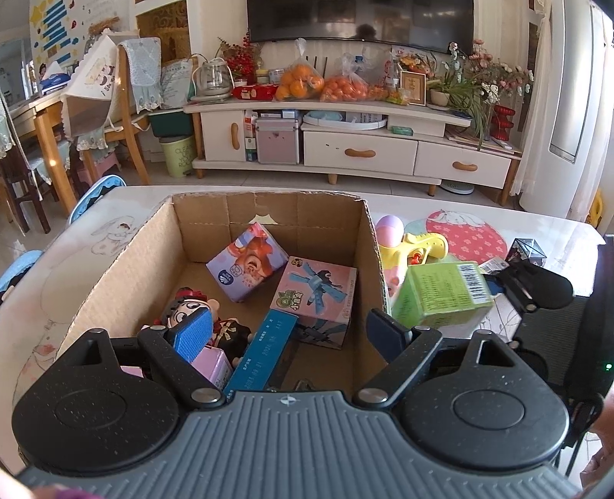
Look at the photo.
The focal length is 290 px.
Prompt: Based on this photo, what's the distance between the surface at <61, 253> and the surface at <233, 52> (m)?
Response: My estimate is 1.64 metres.

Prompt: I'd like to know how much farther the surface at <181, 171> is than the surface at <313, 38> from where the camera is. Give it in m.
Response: by 0.40 metres

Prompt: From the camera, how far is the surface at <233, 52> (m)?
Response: Approximately 1.42 metres.

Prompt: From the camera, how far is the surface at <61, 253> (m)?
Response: 0.40 metres.

